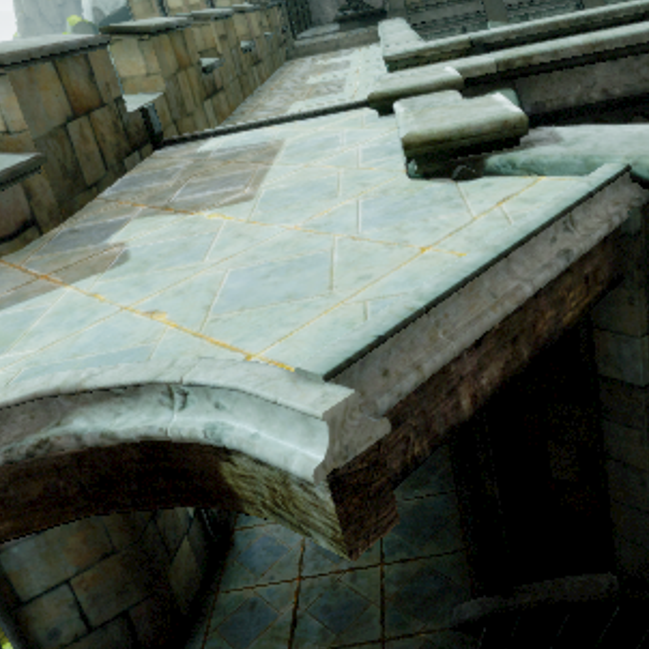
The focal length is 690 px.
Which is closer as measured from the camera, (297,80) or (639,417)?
(639,417)

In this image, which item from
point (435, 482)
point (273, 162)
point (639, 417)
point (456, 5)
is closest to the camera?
point (639, 417)

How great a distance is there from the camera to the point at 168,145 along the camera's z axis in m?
8.85

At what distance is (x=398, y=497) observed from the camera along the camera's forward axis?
8773 mm

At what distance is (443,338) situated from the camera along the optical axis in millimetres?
3046

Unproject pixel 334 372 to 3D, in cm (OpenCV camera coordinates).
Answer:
(5, 17, 271)

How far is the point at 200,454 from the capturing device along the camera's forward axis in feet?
10.3

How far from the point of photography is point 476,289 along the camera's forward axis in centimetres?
322

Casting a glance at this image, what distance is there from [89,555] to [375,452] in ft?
16.4

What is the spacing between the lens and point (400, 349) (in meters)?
2.94

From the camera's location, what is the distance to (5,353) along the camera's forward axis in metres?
3.88

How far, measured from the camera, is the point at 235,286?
13.0 ft

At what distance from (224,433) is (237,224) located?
2.47 m

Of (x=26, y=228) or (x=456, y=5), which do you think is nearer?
(x=26, y=228)

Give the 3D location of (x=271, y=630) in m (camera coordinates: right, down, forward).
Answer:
(-0.48, 3.08, 7.57)

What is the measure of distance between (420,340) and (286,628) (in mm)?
5500

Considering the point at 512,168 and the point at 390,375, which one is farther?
the point at 512,168

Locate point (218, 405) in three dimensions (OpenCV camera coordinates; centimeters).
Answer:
(-42, 32, 298)

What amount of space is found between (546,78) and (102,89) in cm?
545

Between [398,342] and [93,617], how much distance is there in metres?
5.49

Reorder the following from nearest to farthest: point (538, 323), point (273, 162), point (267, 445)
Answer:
point (267, 445) < point (538, 323) < point (273, 162)

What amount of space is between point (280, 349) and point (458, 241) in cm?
128

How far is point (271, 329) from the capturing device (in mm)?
3363
